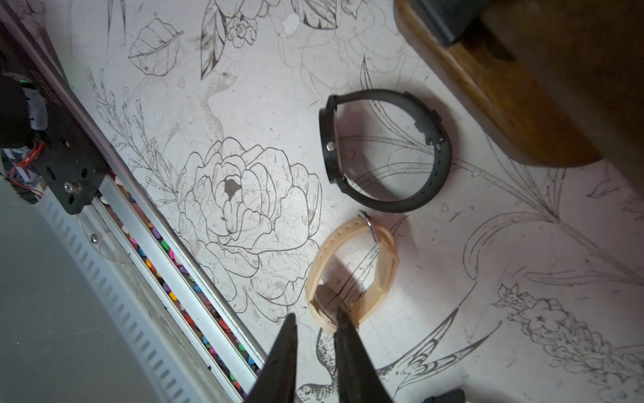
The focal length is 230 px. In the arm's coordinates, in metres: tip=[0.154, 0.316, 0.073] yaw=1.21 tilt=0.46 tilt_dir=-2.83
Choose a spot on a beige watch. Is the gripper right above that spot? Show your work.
Beige watch: pixel (385, 259)
Going straight down, the gripper lands at: (345, 264)
Error right in the image ≈ 0.027 m
Error up in the image ≈ 0.011 m
Image right, in the arm's axes = (cos(yaw), sin(yaw)) = (cos(1.21), sin(1.21)) = (0.353, 0.936)
Image up, in the arm's axes = (-sin(yaw), cos(yaw)) = (-0.936, 0.353)
Move = error right · image right + error up · image up = 0.027 · (0.353, 0.936) + 0.011 · (-0.936, 0.353) = (-0.001, 0.029) m
New position = tip + move = (0.154, 0.316) + (-0.001, 0.029) = (0.153, 0.345) m
Length of the move = √((-0.001)² + 0.029²) = 0.029 m
Lined up (within 0.02 m)? 0.029 ≥ 0.02, so no
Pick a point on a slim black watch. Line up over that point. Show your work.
Slim black watch: pixel (331, 150)
Going straight down, the gripper lands at: (345, 264)
Error right in the image ≈ -0.001 m
Error up in the image ≈ 0.070 m
Image right, in the arm's axes = (cos(yaw), sin(yaw)) = (cos(1.21), sin(1.21)) = (0.353, 0.936)
Image up, in the arm's axes = (-sin(yaw), cos(yaw)) = (-0.936, 0.353)
Move = error right · image right + error up · image up = -0.001 · (0.353, 0.936) + 0.070 · (-0.936, 0.353) = (-0.066, 0.024) m
New position = tip + move = (0.154, 0.316) + (-0.066, 0.024) = (0.088, 0.340) m
Length of the move = √((-0.066)² + 0.024²) = 0.070 m
Lined up before the move (within 0.02 m)? 0.070 ≥ 0.02, so no
